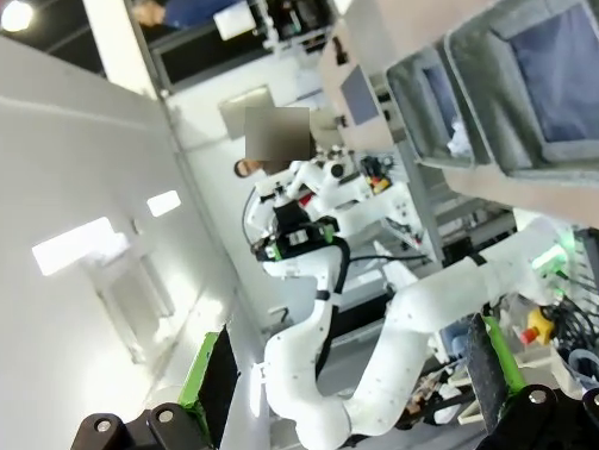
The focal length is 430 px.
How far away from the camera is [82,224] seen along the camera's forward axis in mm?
2885

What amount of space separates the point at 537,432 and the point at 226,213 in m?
6.157

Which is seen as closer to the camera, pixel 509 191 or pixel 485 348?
pixel 485 348

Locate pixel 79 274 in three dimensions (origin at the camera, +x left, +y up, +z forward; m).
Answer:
(1.443, -0.323, 2.606)

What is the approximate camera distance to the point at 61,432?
1.785 m

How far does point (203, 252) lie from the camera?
5.235m

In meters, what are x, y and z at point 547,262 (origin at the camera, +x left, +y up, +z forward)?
(-0.528, -0.082, 0.831)

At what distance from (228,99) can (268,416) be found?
415.7 cm

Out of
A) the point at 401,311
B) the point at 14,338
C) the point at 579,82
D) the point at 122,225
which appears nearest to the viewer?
the point at 579,82

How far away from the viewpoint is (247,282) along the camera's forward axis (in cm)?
629.6

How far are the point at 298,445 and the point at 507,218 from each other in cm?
304.3

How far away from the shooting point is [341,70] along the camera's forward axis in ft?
6.885

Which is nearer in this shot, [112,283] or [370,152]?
[370,152]

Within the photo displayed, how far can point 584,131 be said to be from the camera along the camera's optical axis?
44.5 cm

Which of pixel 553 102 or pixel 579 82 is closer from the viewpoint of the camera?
pixel 579 82

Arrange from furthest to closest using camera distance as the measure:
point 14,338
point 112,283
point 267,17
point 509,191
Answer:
1. point 267,17
2. point 112,283
3. point 14,338
4. point 509,191

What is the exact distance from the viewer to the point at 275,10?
4.594m

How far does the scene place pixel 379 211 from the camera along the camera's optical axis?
2.054 m

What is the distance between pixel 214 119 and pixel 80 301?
3.993m

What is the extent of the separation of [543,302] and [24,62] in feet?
11.725

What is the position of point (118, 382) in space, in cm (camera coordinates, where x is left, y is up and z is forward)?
(114.1, -98.1, 246.1)

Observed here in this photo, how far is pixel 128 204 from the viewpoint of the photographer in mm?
3754

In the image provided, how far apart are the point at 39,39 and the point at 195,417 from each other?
606.2 centimetres
